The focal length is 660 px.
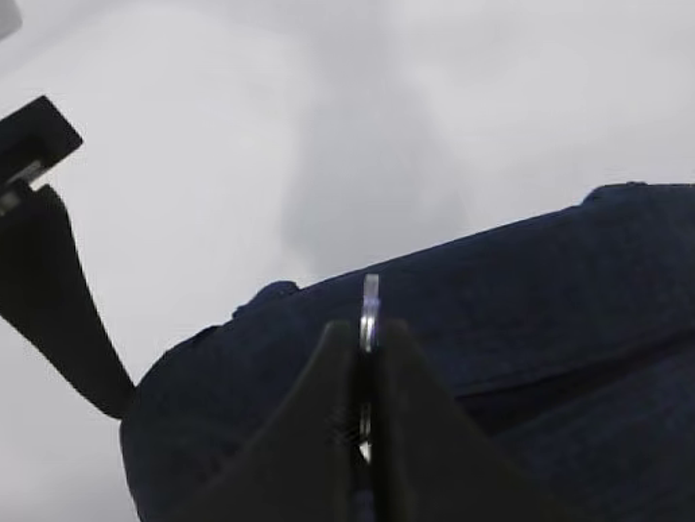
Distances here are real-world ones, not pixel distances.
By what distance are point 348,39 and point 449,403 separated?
0.456 metres

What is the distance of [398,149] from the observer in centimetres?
45.7

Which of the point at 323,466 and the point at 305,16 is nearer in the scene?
the point at 323,466

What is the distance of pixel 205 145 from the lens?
45.2 centimetres

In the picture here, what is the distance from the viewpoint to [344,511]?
0.067m

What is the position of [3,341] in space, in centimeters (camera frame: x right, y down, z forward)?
(-19.4, 4.5, 38.7)

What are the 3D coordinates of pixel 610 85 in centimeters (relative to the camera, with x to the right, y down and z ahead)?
(20.0, -13.3, 49.1)

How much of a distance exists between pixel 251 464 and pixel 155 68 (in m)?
0.457

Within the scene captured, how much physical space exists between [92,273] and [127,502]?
13.5 cm

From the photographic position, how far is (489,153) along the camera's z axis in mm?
458

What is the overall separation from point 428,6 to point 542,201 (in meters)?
0.197

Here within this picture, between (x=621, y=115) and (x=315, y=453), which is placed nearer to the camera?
(x=315, y=453)

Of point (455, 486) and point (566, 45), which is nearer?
point (455, 486)

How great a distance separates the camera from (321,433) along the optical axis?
0.271ft

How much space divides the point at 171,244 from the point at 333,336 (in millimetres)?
326

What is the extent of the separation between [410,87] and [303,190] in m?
0.121

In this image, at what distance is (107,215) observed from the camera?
1.394ft

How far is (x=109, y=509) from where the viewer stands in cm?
34.7

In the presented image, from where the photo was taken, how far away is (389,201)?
1.431 ft

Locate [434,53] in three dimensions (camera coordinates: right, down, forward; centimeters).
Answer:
(6.7, -16.0, 50.1)

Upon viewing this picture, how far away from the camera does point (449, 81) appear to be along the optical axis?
0.487 metres
